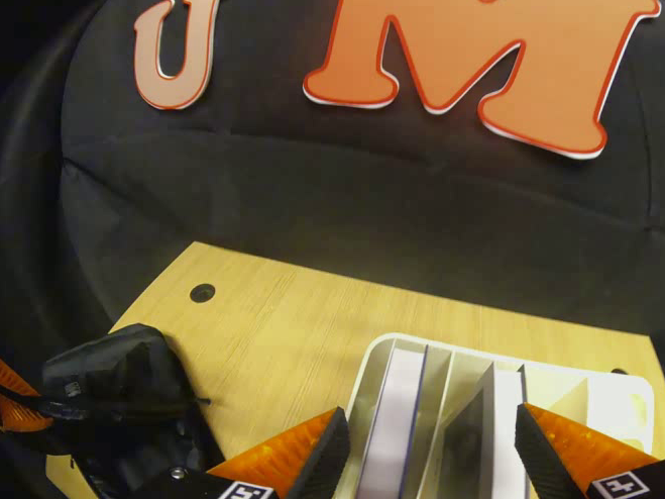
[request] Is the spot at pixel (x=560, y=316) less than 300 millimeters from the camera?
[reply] No
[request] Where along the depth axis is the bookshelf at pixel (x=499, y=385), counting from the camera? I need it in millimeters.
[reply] 197 millimeters
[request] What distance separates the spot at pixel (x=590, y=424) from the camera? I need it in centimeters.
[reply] 19.5 centimeters
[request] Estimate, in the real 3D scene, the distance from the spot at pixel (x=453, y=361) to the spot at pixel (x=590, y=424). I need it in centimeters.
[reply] 16.9 centimeters
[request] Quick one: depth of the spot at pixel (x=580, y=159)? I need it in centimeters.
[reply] 28.1 centimeters
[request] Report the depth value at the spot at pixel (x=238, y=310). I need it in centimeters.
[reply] 58.0 centimeters
